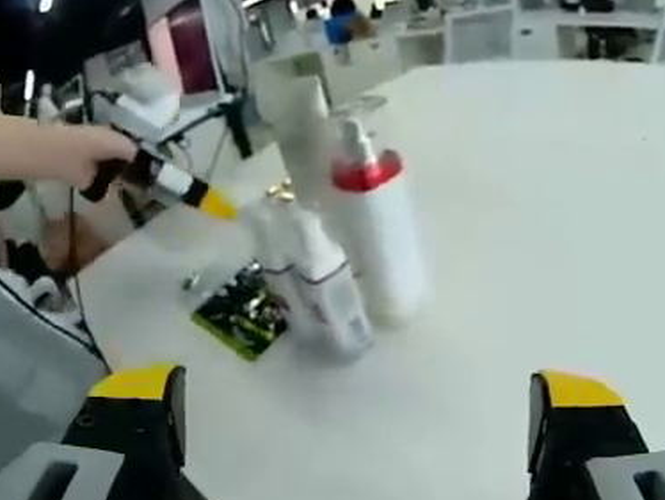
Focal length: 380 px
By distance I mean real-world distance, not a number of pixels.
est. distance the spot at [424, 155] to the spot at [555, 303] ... 33.1 centimeters
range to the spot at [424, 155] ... 51.8 centimeters
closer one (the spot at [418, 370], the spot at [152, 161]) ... the spot at [418, 370]
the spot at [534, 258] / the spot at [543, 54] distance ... 222.3 centimeters
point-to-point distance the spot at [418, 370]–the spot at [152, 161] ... 30.7 centimeters
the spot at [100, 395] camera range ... 8.6 centimeters
